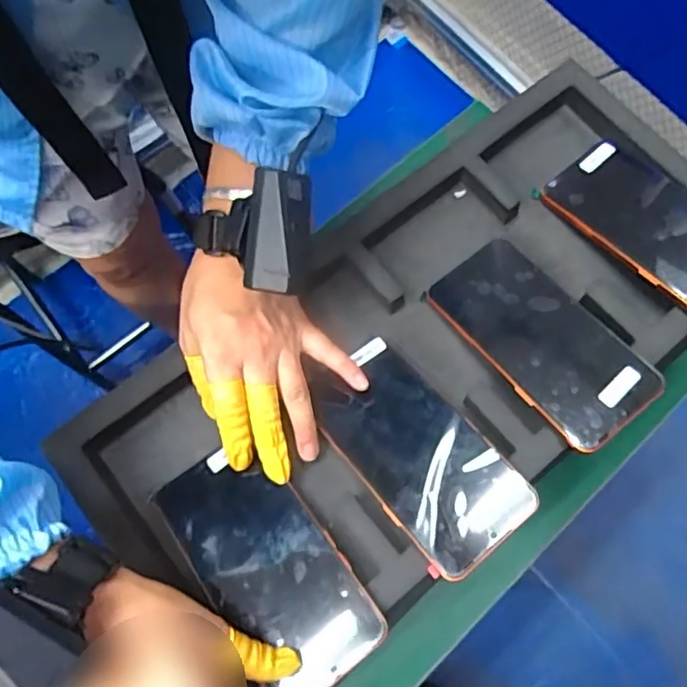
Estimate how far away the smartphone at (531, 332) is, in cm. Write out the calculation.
Edge pixels: (466, 259), (630, 422)
Real size across the view ≈ 16.0 cm
Size in pixels = √((630 - 466)² + (422 - 259)²) = 231 px
Focal length ≈ 590 px
Depth = focal length × real size / size in pixels = 590 × 16.0 / 231 = 40.9 cm
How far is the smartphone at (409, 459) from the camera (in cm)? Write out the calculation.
Edge pixels: (311, 365), (477, 565)
Real size across the view ≈ 16.9 cm
Size in pixels = √((477 - 311)² + (565 - 365)²) = 260 px
Depth = focal length × real size / size in pixels = 590 × 16.9 / 260 = 38.4 cm
